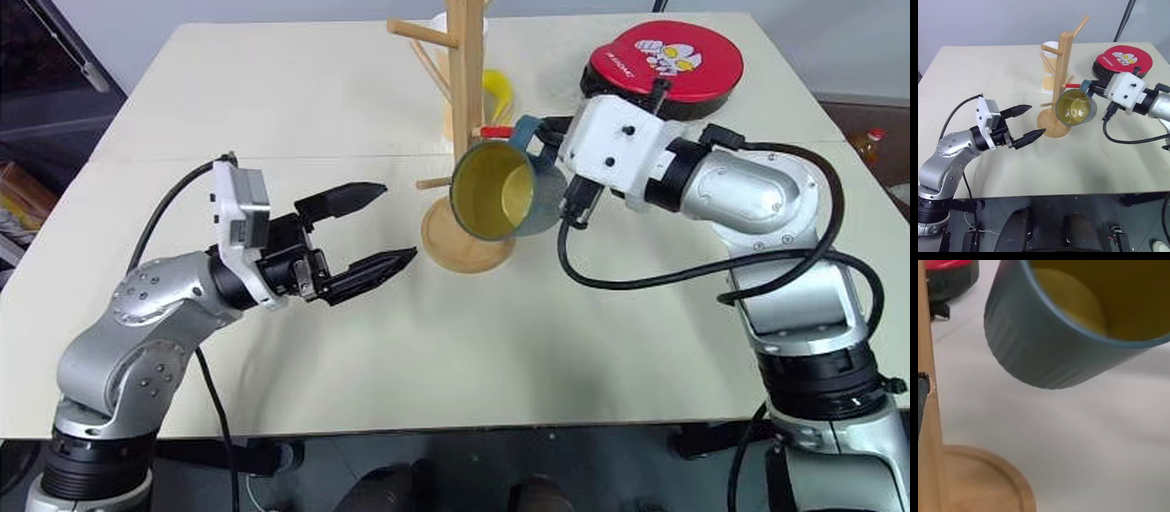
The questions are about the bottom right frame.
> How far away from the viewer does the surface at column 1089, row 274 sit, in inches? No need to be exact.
9
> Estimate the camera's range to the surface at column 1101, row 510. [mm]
291
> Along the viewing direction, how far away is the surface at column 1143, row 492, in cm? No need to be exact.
30
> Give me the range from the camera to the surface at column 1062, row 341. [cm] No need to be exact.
17
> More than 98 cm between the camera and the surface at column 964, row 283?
No.
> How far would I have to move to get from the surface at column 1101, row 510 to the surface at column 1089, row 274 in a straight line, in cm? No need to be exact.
15
